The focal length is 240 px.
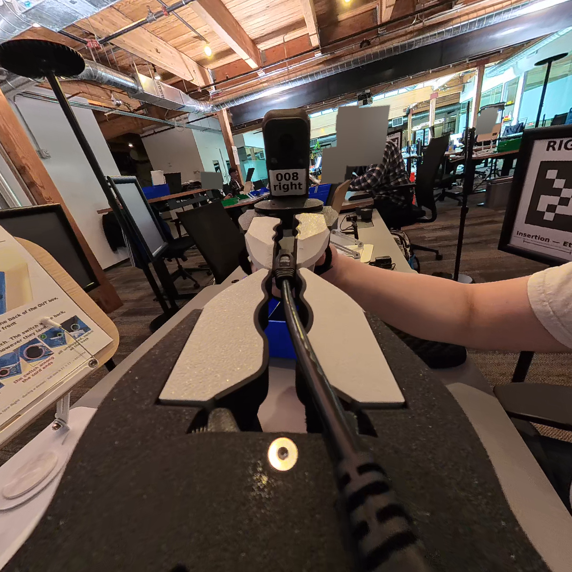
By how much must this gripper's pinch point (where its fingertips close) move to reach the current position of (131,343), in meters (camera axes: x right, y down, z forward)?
(-1.331, 0.507, 1.925)

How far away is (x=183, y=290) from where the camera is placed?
2954mm

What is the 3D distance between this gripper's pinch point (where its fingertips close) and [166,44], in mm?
6106

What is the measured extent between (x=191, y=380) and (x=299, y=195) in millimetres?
246

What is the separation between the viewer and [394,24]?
4.289m

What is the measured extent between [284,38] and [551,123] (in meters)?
5.135

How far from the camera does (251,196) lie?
4925 mm

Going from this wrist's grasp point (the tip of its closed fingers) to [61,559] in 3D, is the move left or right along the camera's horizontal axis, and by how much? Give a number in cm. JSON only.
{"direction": "left", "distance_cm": 3.3}

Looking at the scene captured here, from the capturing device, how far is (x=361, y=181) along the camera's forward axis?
219.2cm

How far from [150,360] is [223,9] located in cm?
545.7

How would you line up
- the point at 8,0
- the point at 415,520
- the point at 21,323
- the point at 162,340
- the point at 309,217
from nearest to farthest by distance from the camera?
the point at 415,520 → the point at 162,340 → the point at 309,217 → the point at 21,323 → the point at 8,0

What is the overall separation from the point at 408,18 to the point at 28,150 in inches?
234.83

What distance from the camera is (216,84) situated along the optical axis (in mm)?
4949

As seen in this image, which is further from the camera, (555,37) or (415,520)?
(555,37)

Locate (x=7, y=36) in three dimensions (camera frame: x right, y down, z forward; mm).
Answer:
(-2545, -2273, 2189)

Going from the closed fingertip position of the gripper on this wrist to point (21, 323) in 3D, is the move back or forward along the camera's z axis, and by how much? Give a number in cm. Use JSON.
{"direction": "forward", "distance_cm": 18.3}

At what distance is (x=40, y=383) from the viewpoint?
0.316 meters

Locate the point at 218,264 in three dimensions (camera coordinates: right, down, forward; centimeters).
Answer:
(-37.6, -12.3, 134.4)

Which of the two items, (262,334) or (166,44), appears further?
(166,44)

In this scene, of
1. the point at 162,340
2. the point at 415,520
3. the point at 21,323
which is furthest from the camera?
the point at 21,323

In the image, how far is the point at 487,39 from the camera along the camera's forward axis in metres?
4.277

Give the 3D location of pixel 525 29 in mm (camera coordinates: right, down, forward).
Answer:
(4102, -4393, 4113)

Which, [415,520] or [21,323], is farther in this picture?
[21,323]

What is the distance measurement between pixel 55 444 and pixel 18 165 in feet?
9.712

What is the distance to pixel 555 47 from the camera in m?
4.408

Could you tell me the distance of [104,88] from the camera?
4654 millimetres

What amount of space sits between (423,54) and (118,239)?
6910 millimetres
